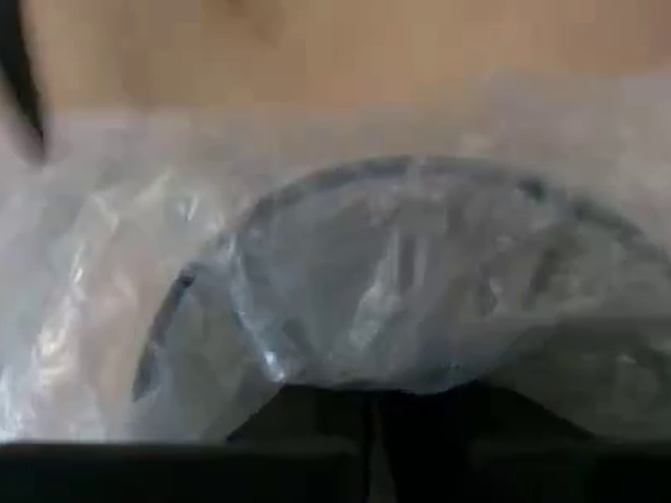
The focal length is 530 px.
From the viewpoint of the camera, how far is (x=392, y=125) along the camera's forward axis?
0.168 meters

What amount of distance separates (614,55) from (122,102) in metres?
0.162

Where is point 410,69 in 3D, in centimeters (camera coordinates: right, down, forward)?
(2.3, -5.6, 16.4)

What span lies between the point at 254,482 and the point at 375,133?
0.147 meters

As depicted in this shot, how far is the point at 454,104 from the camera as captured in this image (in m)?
0.163

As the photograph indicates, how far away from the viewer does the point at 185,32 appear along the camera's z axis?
0.601 feet

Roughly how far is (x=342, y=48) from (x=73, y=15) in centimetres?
10.6

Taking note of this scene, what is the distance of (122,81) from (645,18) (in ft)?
0.557

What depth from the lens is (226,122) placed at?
184 millimetres

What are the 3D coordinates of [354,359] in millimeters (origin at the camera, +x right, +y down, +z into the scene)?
(3, 16, 77)

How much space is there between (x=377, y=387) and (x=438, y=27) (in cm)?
12.4

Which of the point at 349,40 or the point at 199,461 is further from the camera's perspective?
the point at 349,40

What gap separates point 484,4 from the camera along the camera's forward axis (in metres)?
0.157

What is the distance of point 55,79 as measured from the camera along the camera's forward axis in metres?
0.199

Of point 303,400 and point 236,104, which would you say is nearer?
point 303,400

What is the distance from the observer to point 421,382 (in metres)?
0.073

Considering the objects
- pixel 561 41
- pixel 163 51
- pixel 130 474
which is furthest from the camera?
pixel 163 51

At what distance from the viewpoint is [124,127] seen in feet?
0.635

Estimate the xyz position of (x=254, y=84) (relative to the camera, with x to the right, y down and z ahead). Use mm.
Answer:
(-27, -56, 178)

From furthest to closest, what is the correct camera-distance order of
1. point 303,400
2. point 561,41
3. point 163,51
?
point 163,51 → point 561,41 → point 303,400

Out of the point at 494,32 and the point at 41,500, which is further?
the point at 494,32

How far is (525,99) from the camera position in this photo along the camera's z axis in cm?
15.8

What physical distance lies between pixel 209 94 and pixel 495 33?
95 mm
